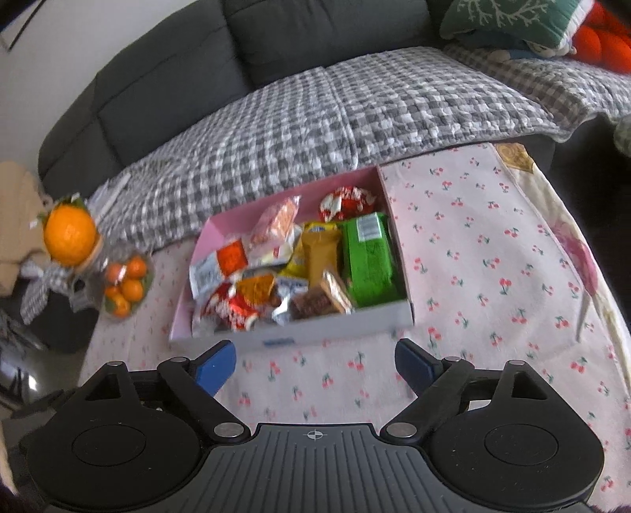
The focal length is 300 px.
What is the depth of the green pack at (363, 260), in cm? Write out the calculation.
Physical size ≈ 4.4 cm
Opposite edges: (343, 265), (392, 255)
Size in the image = sqrt((392 - 343)^2 + (265 - 255)^2) = 50 px
Distance = focal length * physical size / size in the image = 300 * 4.4 / 50 = 26.4 cm
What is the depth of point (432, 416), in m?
0.060
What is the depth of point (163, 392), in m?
0.078
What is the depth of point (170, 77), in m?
0.689
